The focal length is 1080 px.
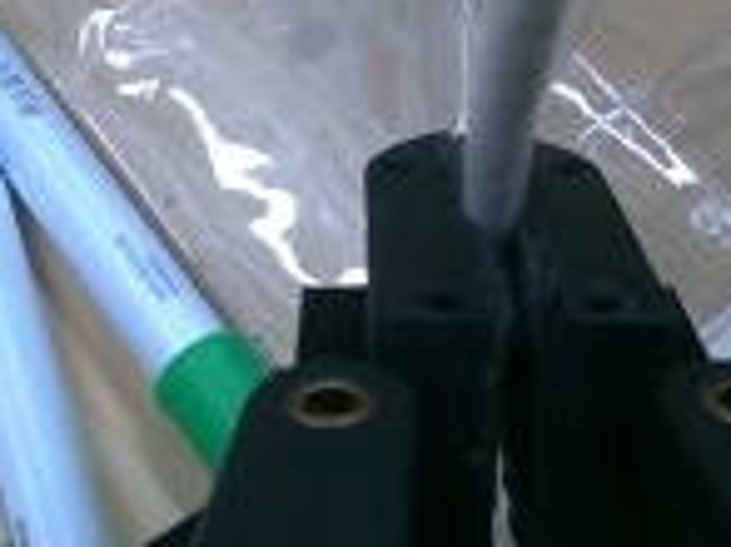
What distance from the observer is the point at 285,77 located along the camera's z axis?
0.223m

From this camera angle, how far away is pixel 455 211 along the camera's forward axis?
0.311 feet

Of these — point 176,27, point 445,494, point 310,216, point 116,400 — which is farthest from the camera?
point 176,27

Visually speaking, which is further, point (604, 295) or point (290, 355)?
point (290, 355)

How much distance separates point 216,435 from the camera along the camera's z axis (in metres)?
0.171

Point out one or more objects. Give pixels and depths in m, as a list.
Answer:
- green-capped marker [82, 236]: 0.186 m

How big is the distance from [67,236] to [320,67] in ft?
0.221

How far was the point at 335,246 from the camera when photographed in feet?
0.667

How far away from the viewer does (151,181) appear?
0.679 ft

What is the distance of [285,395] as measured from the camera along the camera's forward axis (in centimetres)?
7.3

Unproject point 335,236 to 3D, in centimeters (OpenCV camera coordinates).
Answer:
(-0.6, -0.7, 20.5)

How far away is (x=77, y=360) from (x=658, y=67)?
137mm

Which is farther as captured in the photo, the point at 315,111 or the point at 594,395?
the point at 315,111

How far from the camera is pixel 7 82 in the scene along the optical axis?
0.200 m

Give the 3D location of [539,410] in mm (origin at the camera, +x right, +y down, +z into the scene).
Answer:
(13, 10, 80)

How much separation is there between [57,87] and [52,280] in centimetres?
4.5

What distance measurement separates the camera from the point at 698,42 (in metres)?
0.239

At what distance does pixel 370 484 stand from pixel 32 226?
0.487 ft
